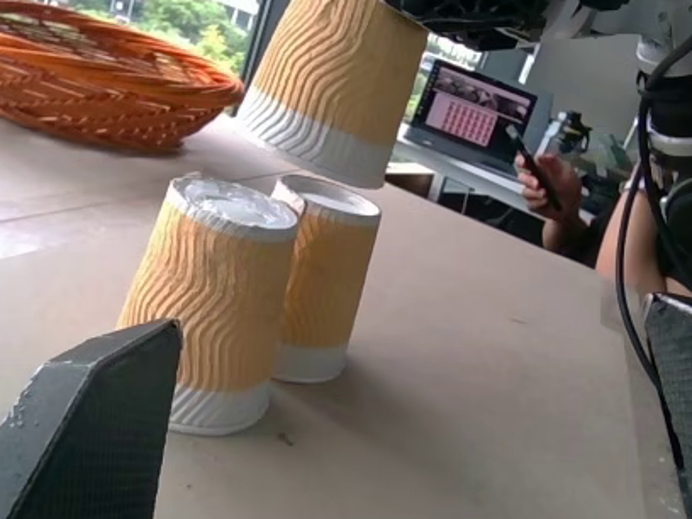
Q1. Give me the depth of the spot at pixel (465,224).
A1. About 0.754 meters.

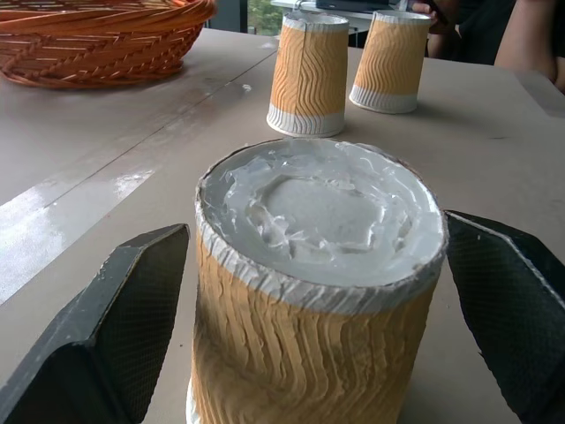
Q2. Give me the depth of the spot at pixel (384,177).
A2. About 0.089 meters.

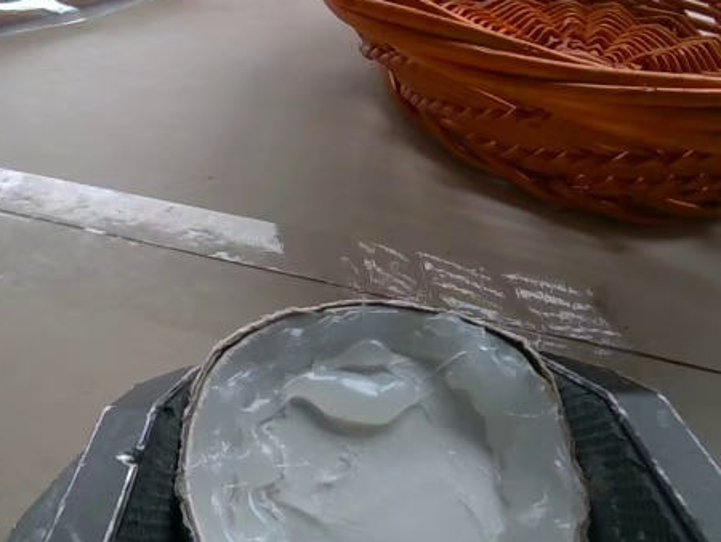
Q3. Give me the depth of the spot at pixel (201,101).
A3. About 0.269 meters.

